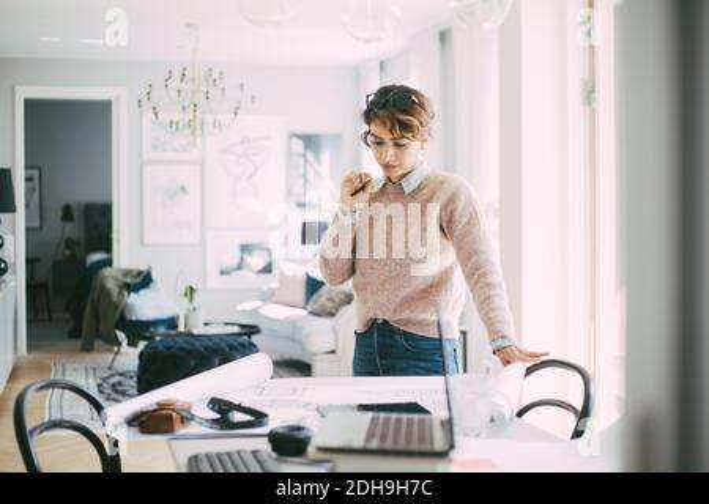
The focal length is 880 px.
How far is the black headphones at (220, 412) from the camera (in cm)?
136.0
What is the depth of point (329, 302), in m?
5.262
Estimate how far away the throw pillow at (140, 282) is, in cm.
506.2
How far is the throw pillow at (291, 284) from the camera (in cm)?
560.2
